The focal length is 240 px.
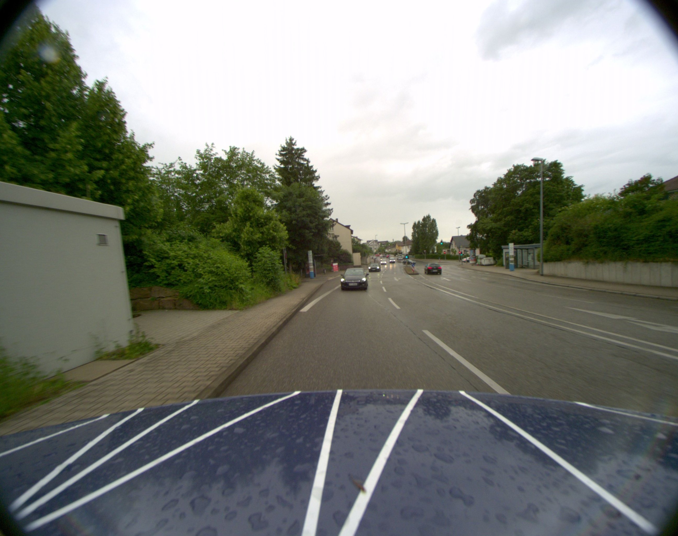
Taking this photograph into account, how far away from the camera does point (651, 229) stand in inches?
475

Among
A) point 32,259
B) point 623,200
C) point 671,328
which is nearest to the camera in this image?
point 32,259

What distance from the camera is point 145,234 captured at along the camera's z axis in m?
8.52

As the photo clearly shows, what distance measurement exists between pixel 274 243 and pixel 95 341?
1153 cm

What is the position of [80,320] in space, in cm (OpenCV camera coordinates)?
(-428, 82, 392)

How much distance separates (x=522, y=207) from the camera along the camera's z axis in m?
38.3

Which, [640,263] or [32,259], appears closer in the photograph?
[32,259]

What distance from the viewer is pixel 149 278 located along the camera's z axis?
374 inches

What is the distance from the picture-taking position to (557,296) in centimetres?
1185

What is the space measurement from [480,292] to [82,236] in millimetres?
15768

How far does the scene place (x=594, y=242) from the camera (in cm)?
1572

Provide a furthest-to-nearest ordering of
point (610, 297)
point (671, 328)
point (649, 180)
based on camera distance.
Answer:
1. point (649, 180)
2. point (610, 297)
3. point (671, 328)

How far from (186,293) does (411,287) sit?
13.5 m

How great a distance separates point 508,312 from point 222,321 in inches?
368

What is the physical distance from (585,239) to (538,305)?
12.3 meters

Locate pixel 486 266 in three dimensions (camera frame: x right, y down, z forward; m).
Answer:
(25.36, -0.68, 41.21)

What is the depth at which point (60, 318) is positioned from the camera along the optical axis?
3.65 meters

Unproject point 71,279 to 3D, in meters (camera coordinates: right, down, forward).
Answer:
(-4.33, 0.14, 3.84)

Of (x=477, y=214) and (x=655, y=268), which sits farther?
(x=477, y=214)

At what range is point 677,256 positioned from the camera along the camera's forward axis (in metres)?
11.1

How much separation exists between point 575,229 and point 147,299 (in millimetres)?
24912

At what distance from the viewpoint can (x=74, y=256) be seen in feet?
12.8

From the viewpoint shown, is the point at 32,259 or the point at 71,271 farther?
the point at 71,271
